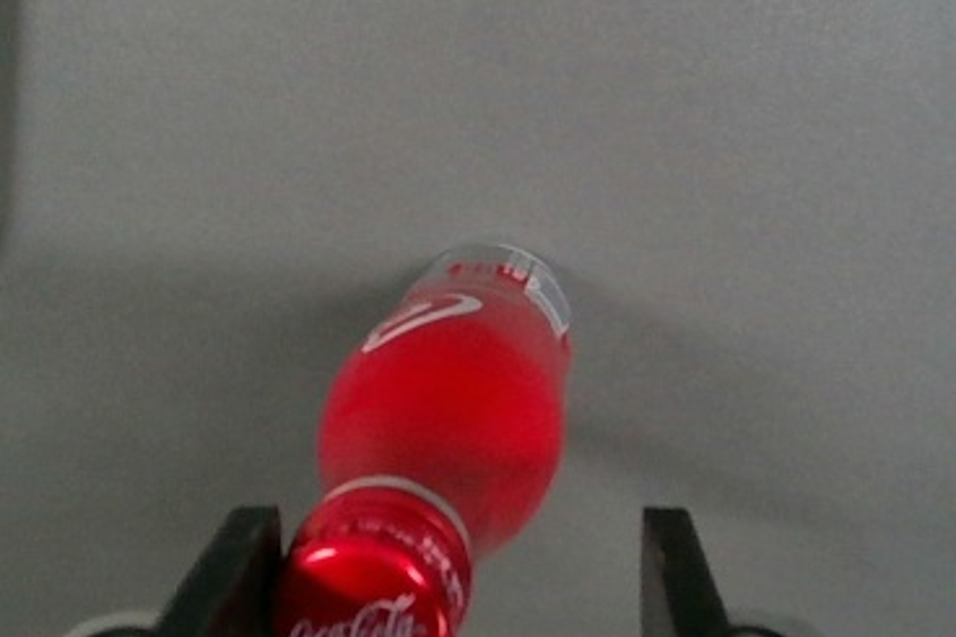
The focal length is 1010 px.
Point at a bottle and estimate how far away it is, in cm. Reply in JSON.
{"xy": [442, 409], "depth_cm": 17.0}
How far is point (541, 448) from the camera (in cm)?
18.3
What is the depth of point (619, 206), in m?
0.31
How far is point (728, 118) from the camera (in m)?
0.30
